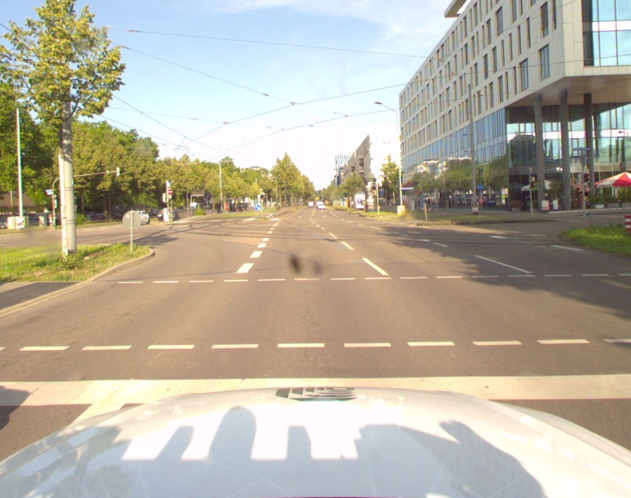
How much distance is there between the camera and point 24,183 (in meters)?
51.4

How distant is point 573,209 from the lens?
42005 millimetres

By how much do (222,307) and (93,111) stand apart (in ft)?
21.4

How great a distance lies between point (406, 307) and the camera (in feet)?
23.1

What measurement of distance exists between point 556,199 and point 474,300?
50820 millimetres

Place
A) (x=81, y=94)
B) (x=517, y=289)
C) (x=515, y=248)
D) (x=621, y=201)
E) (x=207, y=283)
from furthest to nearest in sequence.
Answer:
(x=621, y=201), (x=515, y=248), (x=81, y=94), (x=207, y=283), (x=517, y=289)

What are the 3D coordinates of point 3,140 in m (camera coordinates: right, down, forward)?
(-32.39, -11.16, 48.86)

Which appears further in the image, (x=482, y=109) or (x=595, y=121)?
(x=482, y=109)

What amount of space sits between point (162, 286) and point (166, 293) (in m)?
0.85

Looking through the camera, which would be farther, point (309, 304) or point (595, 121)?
point (595, 121)

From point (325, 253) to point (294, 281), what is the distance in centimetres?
462

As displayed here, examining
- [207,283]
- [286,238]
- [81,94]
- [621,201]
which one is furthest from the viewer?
[621,201]

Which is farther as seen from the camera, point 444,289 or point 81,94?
point 81,94

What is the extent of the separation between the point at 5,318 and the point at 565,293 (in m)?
8.36

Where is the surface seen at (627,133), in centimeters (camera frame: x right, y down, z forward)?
(3183, -1174, 4904)

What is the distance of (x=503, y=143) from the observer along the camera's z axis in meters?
50.1

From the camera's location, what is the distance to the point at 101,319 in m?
6.61

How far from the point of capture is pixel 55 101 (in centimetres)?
989

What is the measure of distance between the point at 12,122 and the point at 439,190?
2325 inches

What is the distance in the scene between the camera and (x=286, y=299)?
7.63m

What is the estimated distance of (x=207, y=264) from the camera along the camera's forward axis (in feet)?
40.0

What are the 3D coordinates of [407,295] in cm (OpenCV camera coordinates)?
(147, 72, 789)

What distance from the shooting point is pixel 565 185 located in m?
42.0
